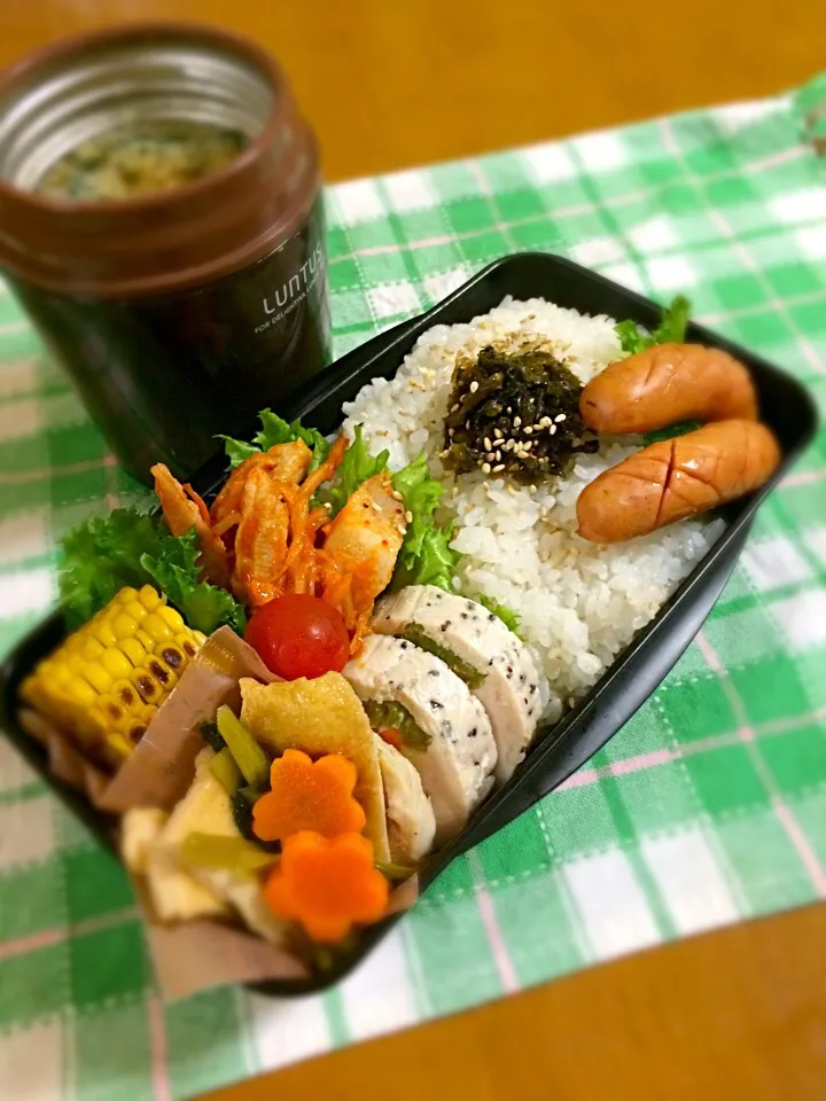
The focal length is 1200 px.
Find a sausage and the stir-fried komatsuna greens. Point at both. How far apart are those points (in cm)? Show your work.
Sausage: at (676, 481), depth ≈ 32.8 cm
Stir-fried komatsuna greens: at (515, 415), depth ≈ 34.6 cm
Gap across the image ≈ 4.7 cm
Depth gap = 34.6 - 32.8 = 1.8 cm
Total distance = √(gap across the image² + depth gap²) = √(4.7² + 1.8²) = 5.0 cm
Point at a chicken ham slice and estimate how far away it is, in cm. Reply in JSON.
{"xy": [435, 719], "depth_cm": 29.5}
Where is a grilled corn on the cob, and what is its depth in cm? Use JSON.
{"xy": [115, 672], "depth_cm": 28.1}
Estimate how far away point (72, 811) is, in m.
0.273
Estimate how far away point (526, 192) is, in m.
0.470
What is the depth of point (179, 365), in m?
0.317
